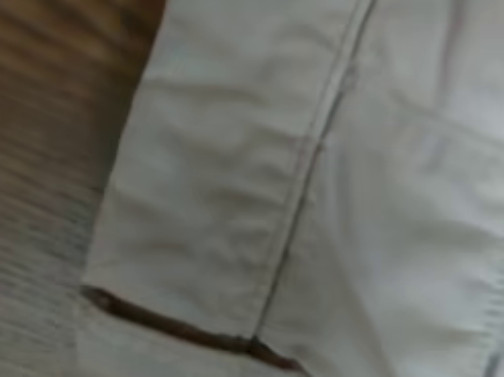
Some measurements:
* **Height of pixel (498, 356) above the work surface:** 0 mm.
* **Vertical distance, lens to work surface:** 165 mm.
